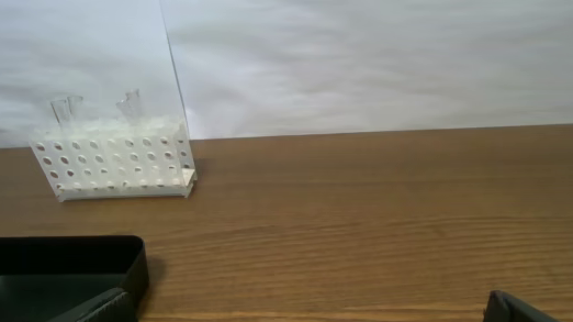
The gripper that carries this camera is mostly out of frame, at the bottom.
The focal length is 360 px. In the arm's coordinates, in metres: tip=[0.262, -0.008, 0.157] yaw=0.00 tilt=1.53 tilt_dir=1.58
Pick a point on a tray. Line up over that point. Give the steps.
Tray: at (34, 269)
Going straight down, the gripper lands: below the image
Error right in the image ~ -0.287 m
Error up in the image ~ 0.196 m
Image right, in the arm's axes = (cos(yaw), sin(yaw)) = (cos(0.00), sin(0.00)) = (1.000, 0.000)
Image up, in the arm's axes = (-sin(yaw), cos(yaw)) = (0.000, 1.000)
Move = error right * image right + error up * image up = -0.287 * (1.000, 0.000) + 0.196 * (0.000, 1.000) = (-0.287, 0.196) m
Goal = tip + move = (0.262, -0.008) + (-0.287, 0.196) = (-0.025, 0.188) m
Length of the move = sqrt((-0.287)**2 + 0.196**2) = 0.348 m
Already lined up (within 0.02 m)? 0.348 >= 0.02, so no
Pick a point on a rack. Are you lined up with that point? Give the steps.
Rack: at (112, 159)
Going straight down, the gripper lands: below the image
Error right in the image ~ -0.257 m
Error up in the image ~ 0.335 m
Image right, in the arm's axes = (cos(yaw), sin(yaw)) = (cos(0.00), sin(0.00)) = (1.000, 0.000)
Image up, in the arm's axes = (-sin(yaw), cos(yaw)) = (0.000, 1.000)
Move = error right * image right + error up * image up = -0.257 * (1.000, 0.000) + 0.335 * (0.000, 1.000) = (-0.257, 0.335) m
Goal = tip + move = (0.262, -0.008) + (-0.257, 0.335) = (0.005, 0.327) m
Length of the move = sqrt((-0.257)**2 + 0.335**2) = 0.422 m
Lined up (within 0.02 m)? 0.422 >= 0.02, so no
